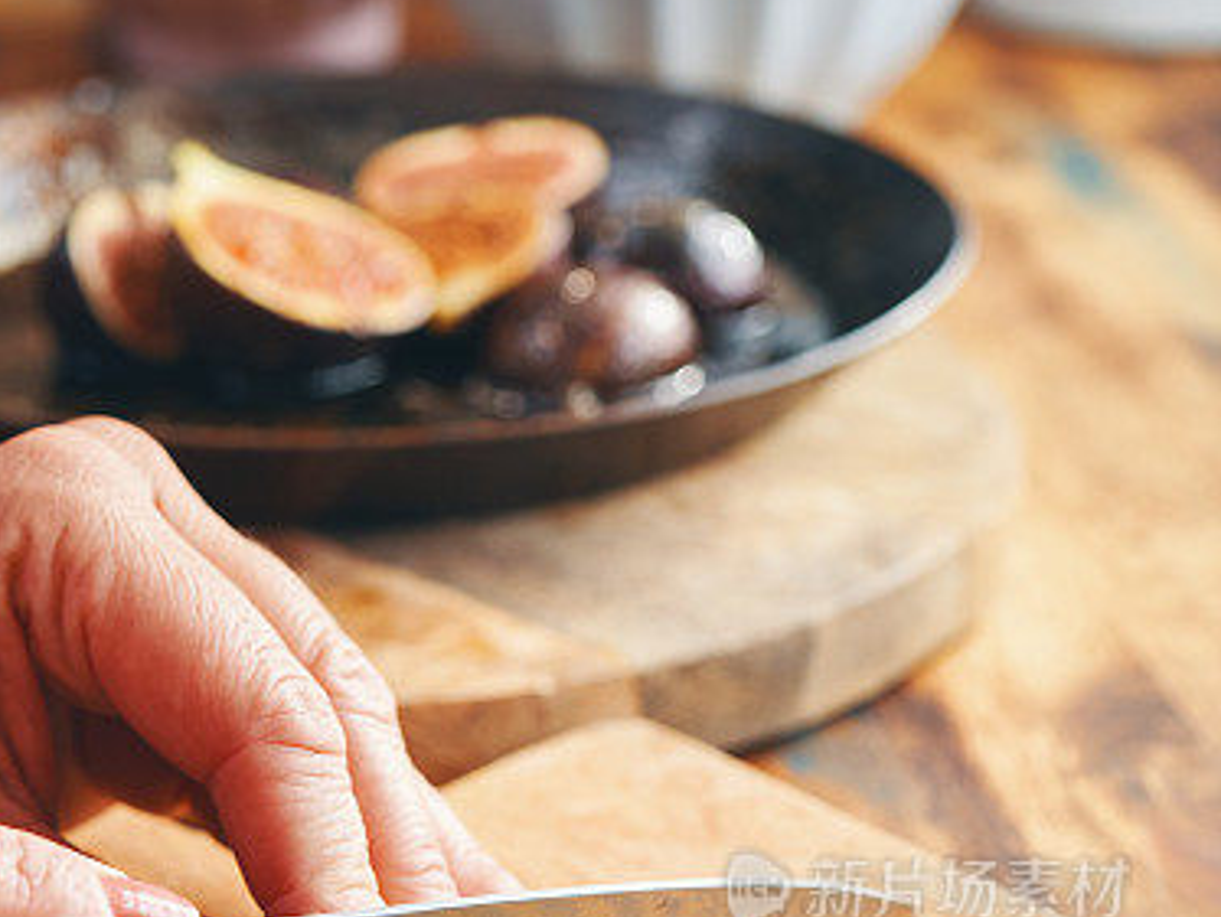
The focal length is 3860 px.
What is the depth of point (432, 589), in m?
0.738
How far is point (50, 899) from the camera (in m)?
0.552
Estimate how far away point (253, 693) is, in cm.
59.7
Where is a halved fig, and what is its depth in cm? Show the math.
Location: (288, 265)
Edges: (174, 217), (426, 321)
Span in the image = √((426 − 174)² + (321 − 217)²) = 273 px
Real span ≈ 5.5 cm
Depth = focal length × real span / span in the image = 3860 × 5.5 / 273 = 77.8 cm
